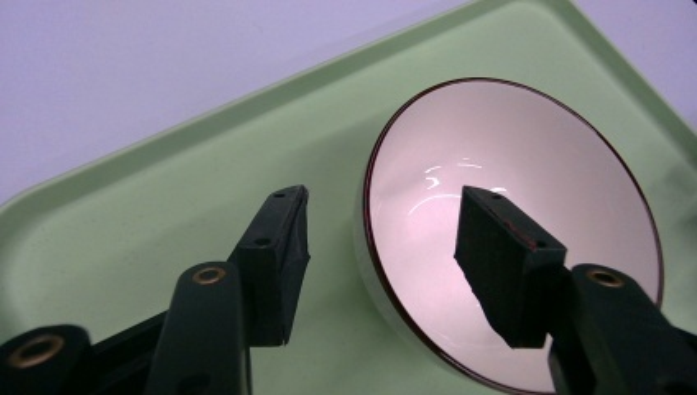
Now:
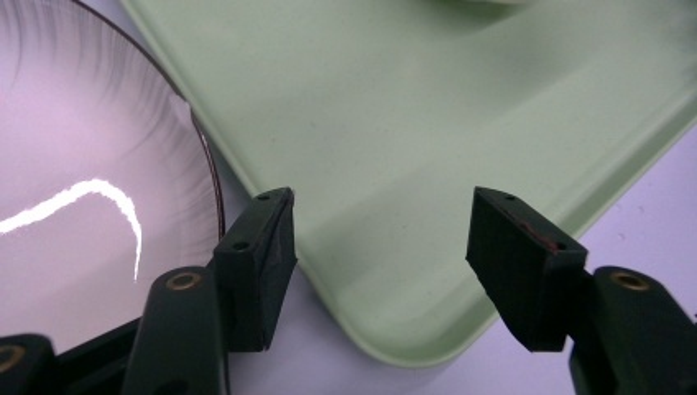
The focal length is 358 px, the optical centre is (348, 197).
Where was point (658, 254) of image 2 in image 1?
out of view
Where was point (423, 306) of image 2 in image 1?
out of view
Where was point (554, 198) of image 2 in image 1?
out of view
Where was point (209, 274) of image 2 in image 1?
on the gripper
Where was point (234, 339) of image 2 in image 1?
on the gripper
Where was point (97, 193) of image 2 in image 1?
out of view
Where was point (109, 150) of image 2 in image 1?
out of view
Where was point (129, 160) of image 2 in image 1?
out of view
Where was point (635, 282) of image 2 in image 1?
on the gripper
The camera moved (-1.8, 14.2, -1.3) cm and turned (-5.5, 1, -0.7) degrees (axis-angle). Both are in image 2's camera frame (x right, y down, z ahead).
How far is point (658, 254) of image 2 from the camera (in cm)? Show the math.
Same point in image 1: out of view, so can't triangulate
Depth ≈ 18.7 cm
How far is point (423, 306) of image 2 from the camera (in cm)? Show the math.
Same point in image 1: out of view, so can't triangulate
Depth ≈ 14.5 cm
